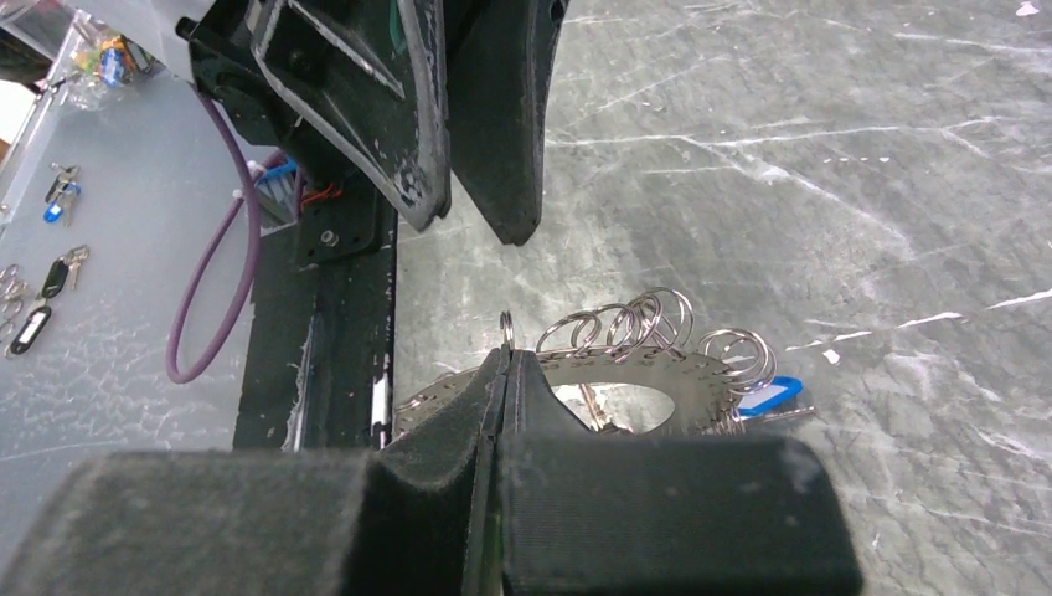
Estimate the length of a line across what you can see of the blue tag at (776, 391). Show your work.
Actual size ≈ 3.3 cm
Endpoints: (740, 411), (796, 380)
Size in pixels = √((796 − 740)² + (411 − 380)²) = 64 px
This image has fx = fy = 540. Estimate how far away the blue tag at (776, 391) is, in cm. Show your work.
Depth = focal length × actual size ÷ size in pixels = 540 × 3.3 ÷ 64 = 27.8 cm
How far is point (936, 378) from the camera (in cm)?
25.4
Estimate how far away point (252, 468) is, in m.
0.033
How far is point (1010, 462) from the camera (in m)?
0.232
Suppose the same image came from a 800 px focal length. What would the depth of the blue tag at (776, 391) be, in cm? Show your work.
Depth = focal length × actual size ÷ size in pixels = 800 × 3.3 ÷ 64 = 41.2 cm
